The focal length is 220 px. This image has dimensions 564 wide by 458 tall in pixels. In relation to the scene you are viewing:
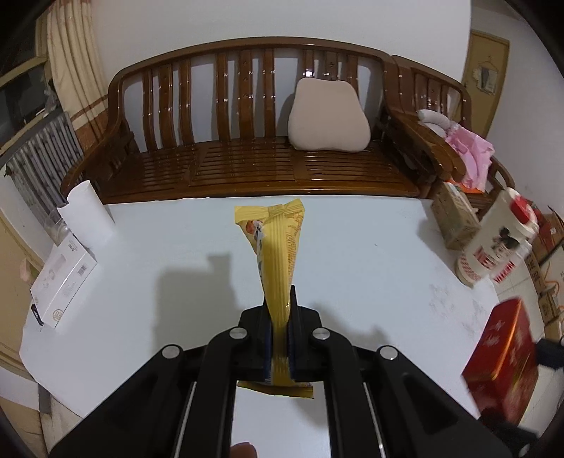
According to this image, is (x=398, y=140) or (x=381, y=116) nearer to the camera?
(x=398, y=140)

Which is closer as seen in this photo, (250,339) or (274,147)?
(250,339)

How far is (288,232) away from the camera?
0.362ft

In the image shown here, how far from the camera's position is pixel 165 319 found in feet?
0.89

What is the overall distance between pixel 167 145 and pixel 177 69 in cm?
47.2

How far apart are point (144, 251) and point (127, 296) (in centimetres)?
9.3

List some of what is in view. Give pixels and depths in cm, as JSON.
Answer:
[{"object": "white counter", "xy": [370, 254], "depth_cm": 34.9}, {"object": "yellow wrapper", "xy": [279, 254], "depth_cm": 10.5}]

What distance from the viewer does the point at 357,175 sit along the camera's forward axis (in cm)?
87.6

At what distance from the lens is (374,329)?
0.874 feet

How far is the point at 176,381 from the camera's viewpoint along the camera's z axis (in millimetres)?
55

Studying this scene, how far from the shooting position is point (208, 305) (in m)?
0.29

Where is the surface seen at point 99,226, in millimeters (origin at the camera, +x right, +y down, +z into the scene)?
(-371, -22, 328)

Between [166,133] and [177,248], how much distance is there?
3.392 ft

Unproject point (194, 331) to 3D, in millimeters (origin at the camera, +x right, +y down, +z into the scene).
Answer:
(-119, 132, 265)

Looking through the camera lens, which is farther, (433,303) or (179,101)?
(179,101)

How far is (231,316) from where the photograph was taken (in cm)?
28.2

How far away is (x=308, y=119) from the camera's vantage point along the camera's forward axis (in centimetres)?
90.5

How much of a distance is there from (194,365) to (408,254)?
386 millimetres
